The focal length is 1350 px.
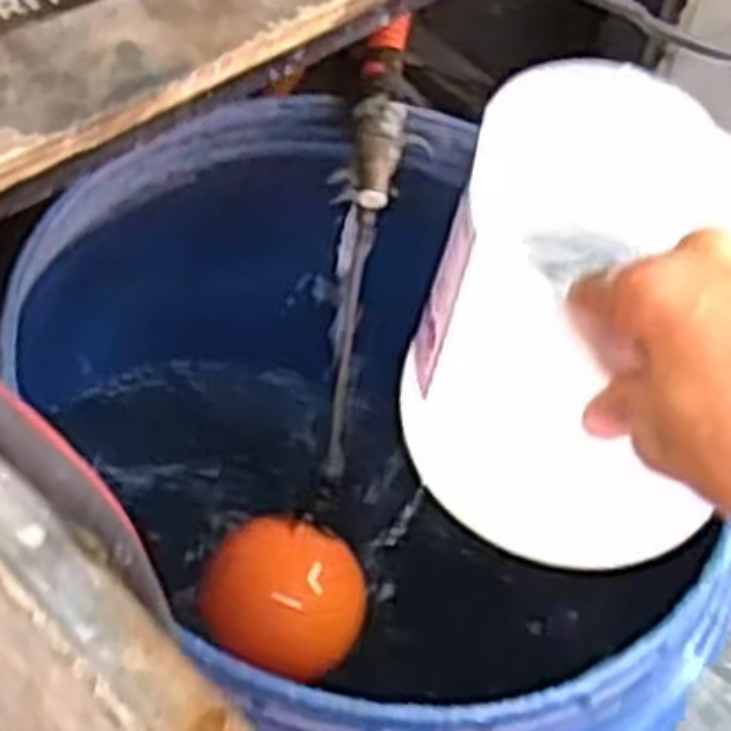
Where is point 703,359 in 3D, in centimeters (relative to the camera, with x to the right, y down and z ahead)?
(10.4, -0.3, 43.5)

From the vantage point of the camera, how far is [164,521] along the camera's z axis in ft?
3.46

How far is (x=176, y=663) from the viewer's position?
420mm

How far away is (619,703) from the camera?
0.67 metres

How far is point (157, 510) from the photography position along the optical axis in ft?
3.45

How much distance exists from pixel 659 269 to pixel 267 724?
0.940 ft

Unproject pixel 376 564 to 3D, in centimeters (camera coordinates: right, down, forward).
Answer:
(0.6, 14.0, 99.6)

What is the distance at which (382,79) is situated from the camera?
2.667 ft

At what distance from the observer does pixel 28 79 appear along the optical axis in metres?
0.45

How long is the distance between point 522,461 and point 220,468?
465mm

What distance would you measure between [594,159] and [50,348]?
0.62m

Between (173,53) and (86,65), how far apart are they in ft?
0.10

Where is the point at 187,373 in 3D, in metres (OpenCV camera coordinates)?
(-0.153, 0.006, 1.154)

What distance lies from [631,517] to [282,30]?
10.24 inches

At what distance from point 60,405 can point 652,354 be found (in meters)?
0.71

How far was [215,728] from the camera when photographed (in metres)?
0.41

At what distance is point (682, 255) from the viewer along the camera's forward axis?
44.6 centimetres

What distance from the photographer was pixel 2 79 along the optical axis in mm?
453
